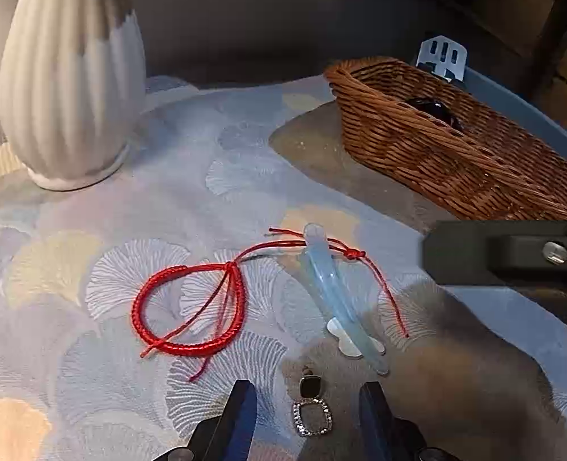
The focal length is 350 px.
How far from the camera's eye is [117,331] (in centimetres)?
13.1

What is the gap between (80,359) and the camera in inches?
4.64

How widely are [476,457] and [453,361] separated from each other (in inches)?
1.98

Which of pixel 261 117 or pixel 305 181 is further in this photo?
pixel 261 117

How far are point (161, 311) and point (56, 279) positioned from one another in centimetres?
5.8

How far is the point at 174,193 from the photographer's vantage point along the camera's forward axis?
0.659ft

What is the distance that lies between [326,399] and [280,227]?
0.098 meters

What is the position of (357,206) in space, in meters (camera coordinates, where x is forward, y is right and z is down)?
(0.224, 0.048, -0.017)

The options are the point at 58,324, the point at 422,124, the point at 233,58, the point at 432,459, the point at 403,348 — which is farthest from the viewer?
the point at 233,58

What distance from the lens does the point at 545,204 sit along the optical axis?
0.569 ft

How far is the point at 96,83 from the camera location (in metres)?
0.148

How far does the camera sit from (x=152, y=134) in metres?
0.240

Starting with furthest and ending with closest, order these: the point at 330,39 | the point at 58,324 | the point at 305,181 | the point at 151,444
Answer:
the point at 330,39 > the point at 305,181 > the point at 58,324 > the point at 151,444

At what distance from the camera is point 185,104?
0.883 ft

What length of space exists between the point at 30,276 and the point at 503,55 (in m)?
1.206

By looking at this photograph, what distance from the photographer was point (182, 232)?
179mm

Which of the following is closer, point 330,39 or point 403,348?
point 403,348

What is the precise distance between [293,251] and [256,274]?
1.04 inches

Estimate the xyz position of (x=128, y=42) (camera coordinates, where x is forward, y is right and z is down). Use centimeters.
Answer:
(15.5, -8.2, -10.4)

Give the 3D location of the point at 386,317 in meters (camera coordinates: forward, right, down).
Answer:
(0.162, 0.051, 0.042)

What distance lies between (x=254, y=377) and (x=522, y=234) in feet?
0.354

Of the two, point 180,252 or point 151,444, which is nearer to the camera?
point 151,444

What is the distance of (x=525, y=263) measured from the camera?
0.075m
